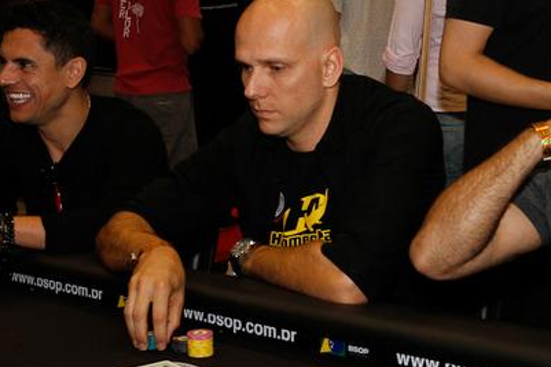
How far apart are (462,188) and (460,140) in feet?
4.54

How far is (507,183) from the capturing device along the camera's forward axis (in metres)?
2.16

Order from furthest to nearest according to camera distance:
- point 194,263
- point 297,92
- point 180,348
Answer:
point 194,263 → point 297,92 → point 180,348

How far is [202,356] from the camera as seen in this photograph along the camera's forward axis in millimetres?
2068

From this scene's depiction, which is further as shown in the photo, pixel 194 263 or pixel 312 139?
pixel 194 263

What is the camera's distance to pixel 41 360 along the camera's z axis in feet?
6.88

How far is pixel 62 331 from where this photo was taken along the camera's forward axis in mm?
2283

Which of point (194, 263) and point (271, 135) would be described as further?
point (194, 263)

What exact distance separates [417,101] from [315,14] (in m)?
0.31

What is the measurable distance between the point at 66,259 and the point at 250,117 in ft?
1.86

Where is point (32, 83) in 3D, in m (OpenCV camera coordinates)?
(-0.68, -0.28, 3.16)

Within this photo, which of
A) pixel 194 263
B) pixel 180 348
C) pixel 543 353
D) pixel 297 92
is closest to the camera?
pixel 543 353

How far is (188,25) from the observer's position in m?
4.90

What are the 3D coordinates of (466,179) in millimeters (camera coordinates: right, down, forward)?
(382, -8, 2201)

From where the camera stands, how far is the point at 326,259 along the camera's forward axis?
220 cm

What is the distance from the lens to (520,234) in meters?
2.24

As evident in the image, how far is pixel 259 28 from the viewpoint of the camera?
2.55m

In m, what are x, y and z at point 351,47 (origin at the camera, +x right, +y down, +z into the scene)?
(0.30, -0.55, 4.42)

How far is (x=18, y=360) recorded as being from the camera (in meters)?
2.10

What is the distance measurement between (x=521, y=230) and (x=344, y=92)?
2.03ft

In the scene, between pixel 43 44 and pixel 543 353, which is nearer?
pixel 543 353

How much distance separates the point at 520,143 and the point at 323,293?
483mm

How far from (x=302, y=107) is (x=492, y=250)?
1.87ft
